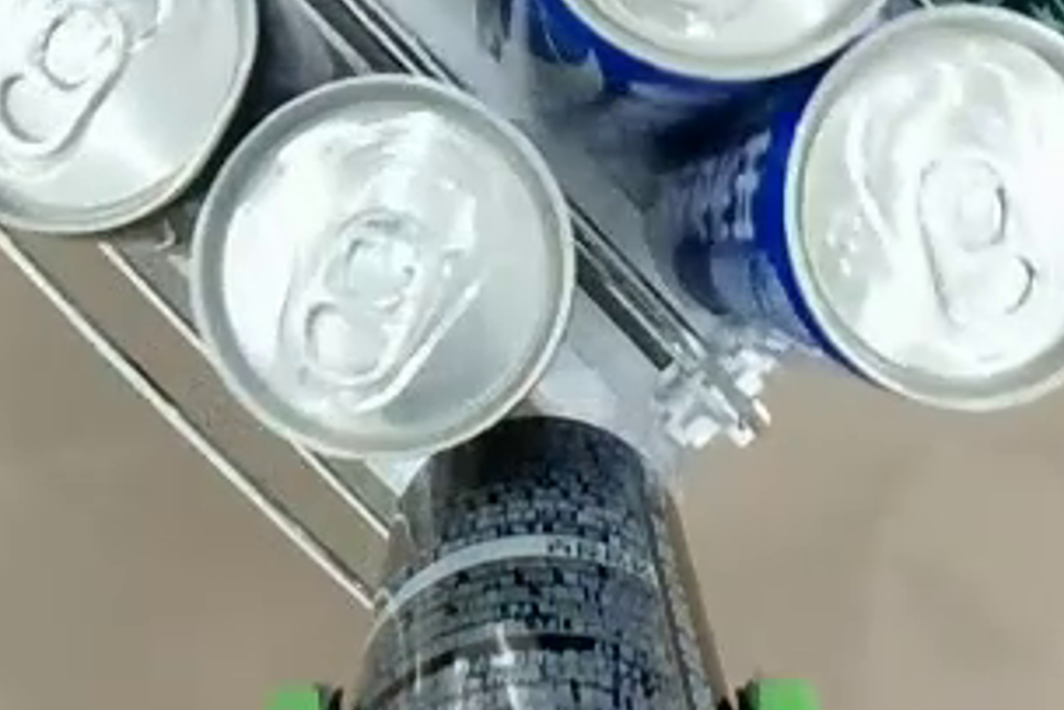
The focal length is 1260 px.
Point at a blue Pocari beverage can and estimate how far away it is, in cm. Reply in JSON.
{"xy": [929, 211], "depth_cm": 15.7}
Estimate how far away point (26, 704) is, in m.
0.302
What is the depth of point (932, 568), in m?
0.312
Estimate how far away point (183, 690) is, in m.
0.304
